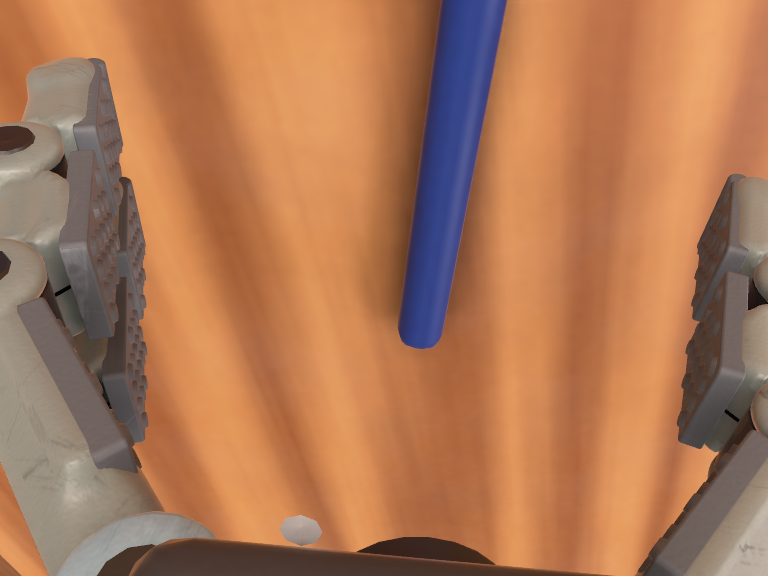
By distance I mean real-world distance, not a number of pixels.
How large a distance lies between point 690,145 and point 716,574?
129mm

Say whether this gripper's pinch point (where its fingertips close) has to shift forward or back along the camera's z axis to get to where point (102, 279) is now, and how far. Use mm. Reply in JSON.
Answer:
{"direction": "back", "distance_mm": 46}

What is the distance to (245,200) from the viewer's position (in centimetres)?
19.8

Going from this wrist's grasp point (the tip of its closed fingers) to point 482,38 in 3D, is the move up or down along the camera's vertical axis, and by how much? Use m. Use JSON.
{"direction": "up", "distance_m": 0.032}

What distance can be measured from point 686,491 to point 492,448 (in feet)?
0.268

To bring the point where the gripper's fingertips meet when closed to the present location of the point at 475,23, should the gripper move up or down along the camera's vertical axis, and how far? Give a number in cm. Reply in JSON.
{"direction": "up", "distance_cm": 3.4}

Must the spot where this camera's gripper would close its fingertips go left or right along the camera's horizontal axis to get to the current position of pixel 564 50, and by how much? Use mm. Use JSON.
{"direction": "right", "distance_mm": 35}

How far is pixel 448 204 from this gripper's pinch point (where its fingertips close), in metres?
0.036

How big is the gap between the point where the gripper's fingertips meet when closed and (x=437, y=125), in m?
0.028

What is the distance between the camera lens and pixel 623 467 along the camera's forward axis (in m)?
0.272

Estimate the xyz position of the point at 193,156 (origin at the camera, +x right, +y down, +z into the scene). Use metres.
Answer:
(-0.051, -0.035, 0.190)

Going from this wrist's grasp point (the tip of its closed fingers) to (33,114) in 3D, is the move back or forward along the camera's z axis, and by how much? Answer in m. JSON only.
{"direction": "back", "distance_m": 0.030}

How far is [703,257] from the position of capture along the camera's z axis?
0.445 ft

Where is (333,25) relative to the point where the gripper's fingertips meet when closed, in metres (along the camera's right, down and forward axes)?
(-0.019, -0.040, 0.020)

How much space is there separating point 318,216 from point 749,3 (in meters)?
0.117

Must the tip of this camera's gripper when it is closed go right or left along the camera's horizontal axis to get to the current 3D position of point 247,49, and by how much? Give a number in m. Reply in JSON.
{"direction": "left", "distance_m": 0.040}

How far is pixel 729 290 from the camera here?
0.366 feet

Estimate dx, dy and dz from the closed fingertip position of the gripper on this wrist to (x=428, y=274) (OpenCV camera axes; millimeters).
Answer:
(5, 17, 50)

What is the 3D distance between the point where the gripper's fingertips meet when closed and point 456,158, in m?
0.029

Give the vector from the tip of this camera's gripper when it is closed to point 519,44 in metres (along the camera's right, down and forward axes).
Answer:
(0.025, -0.036, 0.020)
